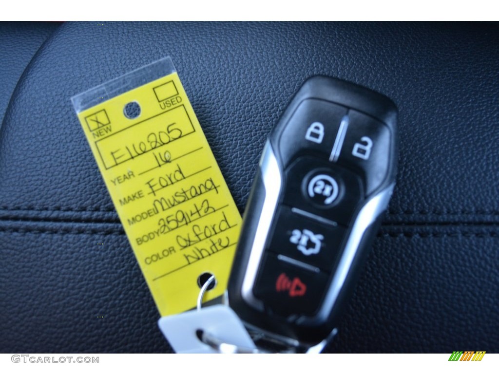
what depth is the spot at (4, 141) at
Around 0.229 m.

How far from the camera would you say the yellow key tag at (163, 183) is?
That's 0.211 m.

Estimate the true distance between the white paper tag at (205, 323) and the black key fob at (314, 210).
About 0.043 m, straight-line.

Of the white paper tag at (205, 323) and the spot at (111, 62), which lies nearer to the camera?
The white paper tag at (205, 323) is nearer.

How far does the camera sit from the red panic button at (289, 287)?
It's 0.189 m away.

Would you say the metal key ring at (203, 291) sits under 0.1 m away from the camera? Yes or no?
No

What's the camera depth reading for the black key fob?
That's 0.191 m.

